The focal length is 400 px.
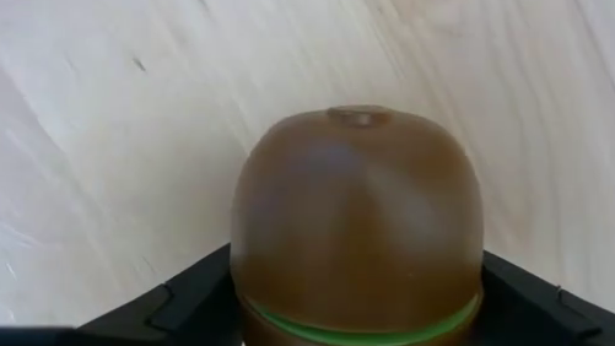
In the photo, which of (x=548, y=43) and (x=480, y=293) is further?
(x=548, y=43)

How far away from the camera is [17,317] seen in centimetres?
12.8

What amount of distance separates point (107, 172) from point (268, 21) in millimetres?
66

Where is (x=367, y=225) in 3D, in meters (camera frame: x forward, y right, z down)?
(0.070, 0.011, 0.009)

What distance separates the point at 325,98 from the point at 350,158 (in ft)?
0.153

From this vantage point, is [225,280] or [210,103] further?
[210,103]

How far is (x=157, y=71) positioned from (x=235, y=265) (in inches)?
2.62

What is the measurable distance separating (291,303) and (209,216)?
5.6 cm

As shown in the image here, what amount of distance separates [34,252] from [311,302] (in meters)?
0.103

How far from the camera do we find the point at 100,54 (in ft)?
0.382

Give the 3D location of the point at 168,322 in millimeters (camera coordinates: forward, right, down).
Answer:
(60, -21, 23)

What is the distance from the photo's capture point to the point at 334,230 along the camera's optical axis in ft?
0.231

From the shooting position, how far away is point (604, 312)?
0.064 meters

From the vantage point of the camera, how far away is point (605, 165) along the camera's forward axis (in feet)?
0.368

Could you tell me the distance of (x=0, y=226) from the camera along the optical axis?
12.5 cm

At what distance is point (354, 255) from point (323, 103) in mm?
56

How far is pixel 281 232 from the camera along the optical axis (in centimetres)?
7.3

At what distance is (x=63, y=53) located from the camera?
0.117 metres

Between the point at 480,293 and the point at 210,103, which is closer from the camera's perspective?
the point at 480,293

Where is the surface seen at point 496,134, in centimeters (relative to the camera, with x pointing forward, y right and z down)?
(11.3, 5.4, -1.1)

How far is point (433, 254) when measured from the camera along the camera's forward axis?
0.233 feet
